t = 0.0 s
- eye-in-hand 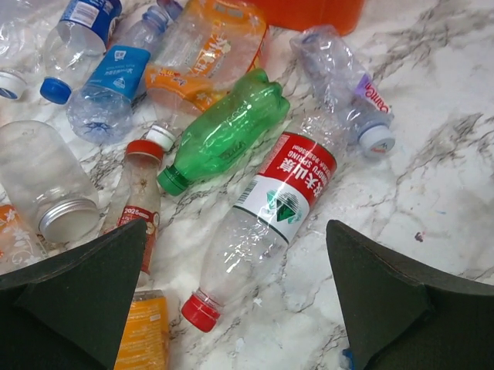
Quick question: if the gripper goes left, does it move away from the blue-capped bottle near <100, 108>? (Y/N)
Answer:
N
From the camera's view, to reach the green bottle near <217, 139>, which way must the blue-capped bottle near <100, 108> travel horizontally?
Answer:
Right
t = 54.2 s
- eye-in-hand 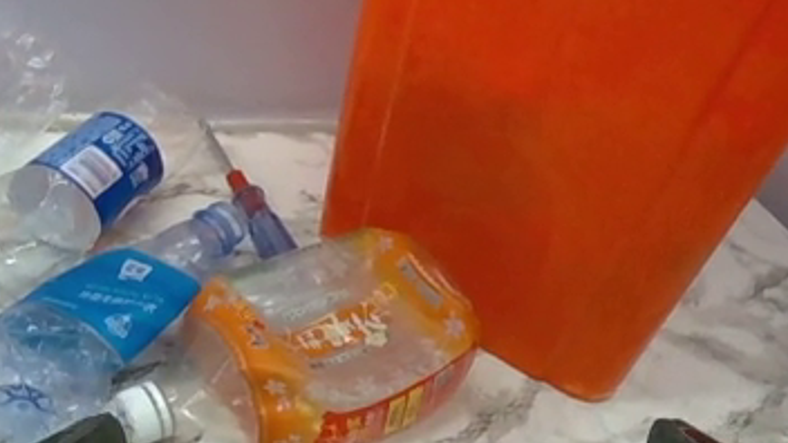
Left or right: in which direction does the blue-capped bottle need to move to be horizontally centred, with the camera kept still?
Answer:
Right
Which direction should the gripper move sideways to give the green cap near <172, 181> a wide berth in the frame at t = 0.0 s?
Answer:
Right
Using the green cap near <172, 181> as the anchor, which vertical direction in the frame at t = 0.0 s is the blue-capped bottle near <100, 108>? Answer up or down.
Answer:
Up
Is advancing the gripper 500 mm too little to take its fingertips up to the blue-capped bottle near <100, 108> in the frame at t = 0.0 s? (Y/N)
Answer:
N
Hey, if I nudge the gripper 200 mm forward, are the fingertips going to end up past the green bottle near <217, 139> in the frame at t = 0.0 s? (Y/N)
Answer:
Y
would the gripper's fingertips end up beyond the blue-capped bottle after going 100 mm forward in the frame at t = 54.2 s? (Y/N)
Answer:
N
